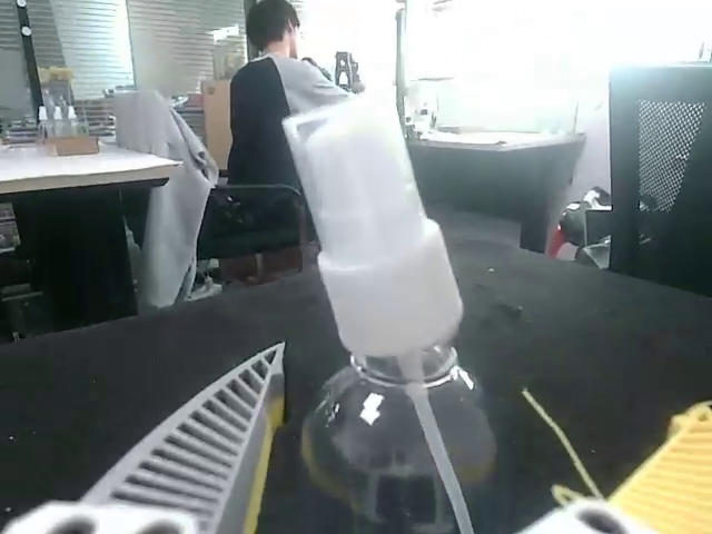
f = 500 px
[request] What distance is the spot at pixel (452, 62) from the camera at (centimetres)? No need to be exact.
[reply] 276
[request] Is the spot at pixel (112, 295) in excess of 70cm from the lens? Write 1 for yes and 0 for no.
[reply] 1
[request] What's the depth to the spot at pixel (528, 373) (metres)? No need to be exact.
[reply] 0.29
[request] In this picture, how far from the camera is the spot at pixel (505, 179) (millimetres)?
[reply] 2143
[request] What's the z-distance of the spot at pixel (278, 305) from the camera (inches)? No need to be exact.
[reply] 15
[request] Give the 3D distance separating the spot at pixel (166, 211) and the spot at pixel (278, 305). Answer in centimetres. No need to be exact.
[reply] 107
